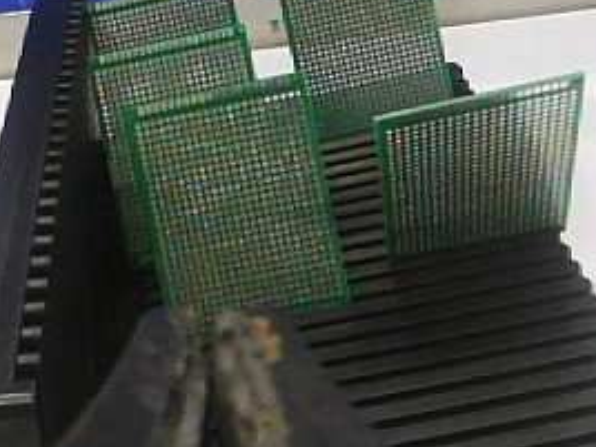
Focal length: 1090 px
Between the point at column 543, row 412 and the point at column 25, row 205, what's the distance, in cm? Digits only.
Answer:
15.1
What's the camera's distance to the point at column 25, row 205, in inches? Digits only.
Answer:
11.6
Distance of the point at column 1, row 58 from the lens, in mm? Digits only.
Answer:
570
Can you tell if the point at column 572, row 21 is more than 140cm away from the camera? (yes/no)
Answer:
No.
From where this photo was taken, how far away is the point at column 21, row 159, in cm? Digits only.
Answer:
31.6
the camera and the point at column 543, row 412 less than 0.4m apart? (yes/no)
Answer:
Yes.
